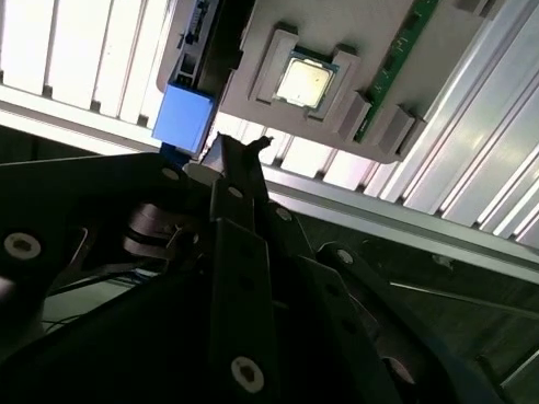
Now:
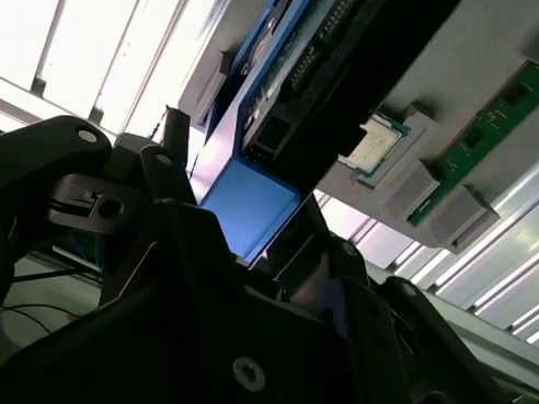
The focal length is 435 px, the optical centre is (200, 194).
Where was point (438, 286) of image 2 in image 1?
[404, 197]
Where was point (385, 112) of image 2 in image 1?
[314, 56]
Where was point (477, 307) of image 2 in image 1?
[442, 210]
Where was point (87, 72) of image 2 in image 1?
[82, 72]
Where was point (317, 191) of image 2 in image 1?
[280, 132]
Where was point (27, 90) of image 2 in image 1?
[39, 95]
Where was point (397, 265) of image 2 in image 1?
[364, 185]
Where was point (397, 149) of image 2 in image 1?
[332, 84]
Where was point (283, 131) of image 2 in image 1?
[194, 62]
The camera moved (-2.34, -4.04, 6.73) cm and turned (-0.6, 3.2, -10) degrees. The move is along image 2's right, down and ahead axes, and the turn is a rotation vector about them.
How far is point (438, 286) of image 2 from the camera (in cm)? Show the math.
In image 1: (404, 197)
Lens distortion: small
Without the rotation = (404, 197) rotated by (0.6, -3.2, 10) degrees = (372, 225)
Parallax in x = 372 - 438 = -66 px
Pixels from centre = 372 - 200 = 172 px
Depth = (focal length * move right - pixels from centre * move ahead) / parallax = (435 * (-2.34) - 172 * 6.73) / (-66) = (-1017.9 - 1157.56) / (-66) = -2175.46 / (-66) = 33.0 cm
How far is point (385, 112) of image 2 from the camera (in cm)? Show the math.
In image 1: (314, 56)
Lens distortion: small
Without the rotation = (314, 56) rotated by (0.6, -3.2, 10) degrees = (311, 73)
Parallax in x = 311 - 385 = -74 px
Pixels from centre = 311 - 200 = 111 px
Depth = (focal length * move right - pixels from centre * move ahead) / parallax = (435 * (-2.34) - 111 * 6.73) / (-74) = (-1017.9 - 747.03) / (-74) = -1764.93 / (-74) = 23.9 cm
